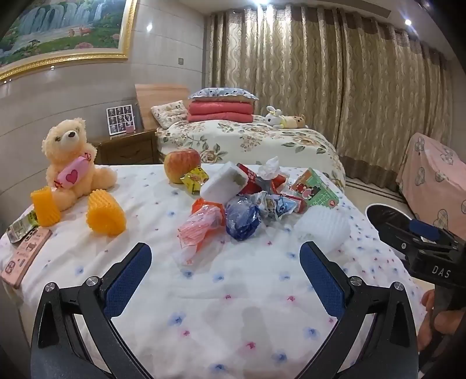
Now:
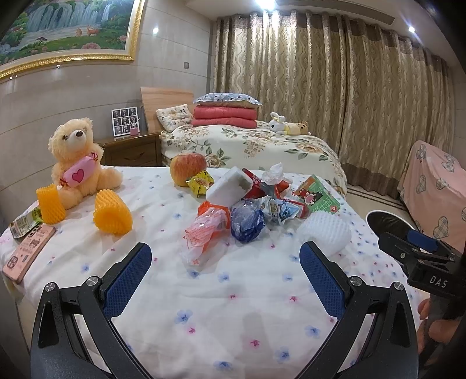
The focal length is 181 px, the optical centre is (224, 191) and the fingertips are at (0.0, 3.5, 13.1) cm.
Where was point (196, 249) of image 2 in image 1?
[189, 248]
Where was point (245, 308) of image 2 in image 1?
[240, 309]
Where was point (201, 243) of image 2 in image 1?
[194, 242]
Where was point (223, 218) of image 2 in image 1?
[218, 215]
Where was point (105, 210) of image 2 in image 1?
[97, 210]
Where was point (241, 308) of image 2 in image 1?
[236, 310]
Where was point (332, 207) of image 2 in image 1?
[330, 201]
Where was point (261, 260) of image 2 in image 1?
[257, 258]
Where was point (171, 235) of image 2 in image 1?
[165, 234]
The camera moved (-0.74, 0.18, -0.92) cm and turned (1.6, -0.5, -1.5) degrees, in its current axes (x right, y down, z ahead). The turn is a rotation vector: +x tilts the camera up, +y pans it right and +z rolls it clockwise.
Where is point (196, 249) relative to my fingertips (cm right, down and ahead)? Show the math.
Same point in image 1: (189, 248)
Lens distortion: small
Without the rotation = (189, 248) rotated by (-1.6, 0.5, 1.5) degrees = (189, 253)
Shift in x = 189 - 196 = -7 px, too small to triangulate
Depth by eye ~ 21.6 cm
Right of the camera ~ -3.5 cm
Down from the camera ~ 7.2 cm
From the fingertips = (right, down, depth) - fingertips = (-3.5, 7.2, 21.6) - (0.0, 3.5, 13.1) = (-3.5, 3.7, 8.5) cm
Between the fingers? no
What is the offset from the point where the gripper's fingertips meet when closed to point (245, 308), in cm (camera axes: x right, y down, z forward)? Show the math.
Same point in image 1: (240, 309)
Lens distortion: too large to triangulate
Depth by eye ~ 16.3 cm
Right of the camera ~ 2.2 cm
Down from the camera ~ 12.4 cm
From the fingertips = (right, down, depth) - fingertips = (2.2, 12.4, 16.3) - (0.0, 3.5, 13.1) = (2.2, 8.9, 3.2) cm
Between the fingers? no
